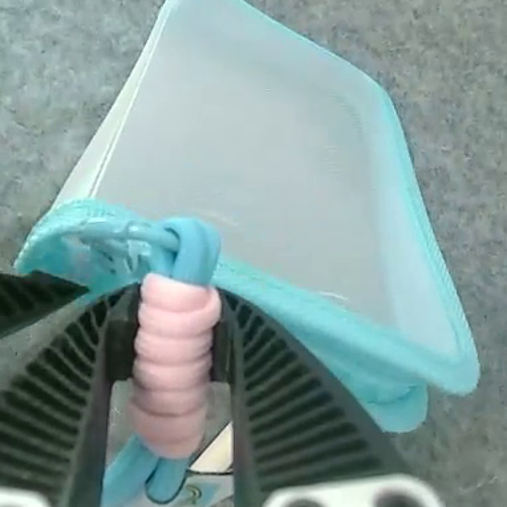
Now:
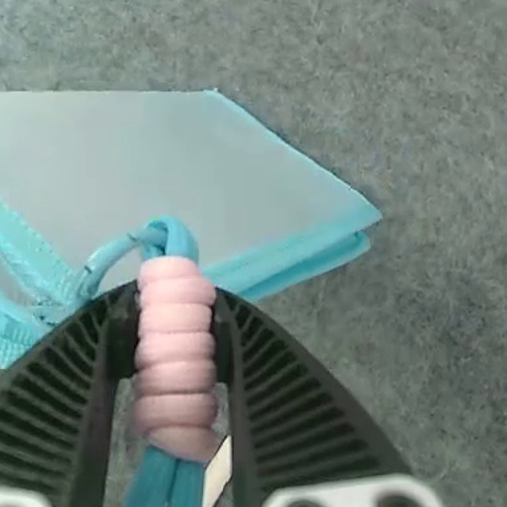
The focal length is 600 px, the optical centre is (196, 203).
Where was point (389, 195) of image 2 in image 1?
[462, 183]
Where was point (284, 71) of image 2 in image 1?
[376, 34]
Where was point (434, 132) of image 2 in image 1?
out of view
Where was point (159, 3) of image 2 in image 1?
out of view
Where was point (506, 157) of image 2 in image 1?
out of view
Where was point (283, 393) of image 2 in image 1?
on the gripper
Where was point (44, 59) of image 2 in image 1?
out of view
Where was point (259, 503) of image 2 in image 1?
on the gripper
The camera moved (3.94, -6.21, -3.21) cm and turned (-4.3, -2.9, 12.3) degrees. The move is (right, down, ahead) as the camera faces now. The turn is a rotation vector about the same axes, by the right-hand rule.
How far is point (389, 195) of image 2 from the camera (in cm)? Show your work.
Match in image 1: (462, 183)
Lens distortion: small
Corrected for the turn = (462, 183) rotated by (4.3, 2.9, -12.3) degrees = (486, 75)
Parallax in y = 75 - 195 = -120 px
Pixels from centre = 75 - 203 = -128 px
Depth = (focal length · move down - pixels from centre · move ahead) / parallax = (600 · (-6.21) - (-128) · (-3.21)) / (-120) = (-3726 - 410.88) / (-120) = -4136.88 / (-120) = 34.5 cm
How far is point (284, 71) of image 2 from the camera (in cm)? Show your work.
Match in image 1: (376, 34)
Lens distortion: small
Corrected for the turn = (376, 34) rotated by (4.3, 2.9, -12.3) degrees = (368, -58)
Parallax in y = -58 - 71 = -129 px
Pixels from centre = -58 - 203 = -261 px
Depth = (focal length · move down - pixels from centre · move ahead) / parallax = (600 · (-6.21) - (-261) · (-3.21)) / (-129) = (-3726 - 837.81) / (-129) = -4563.81 / (-129) = 35.4 cm
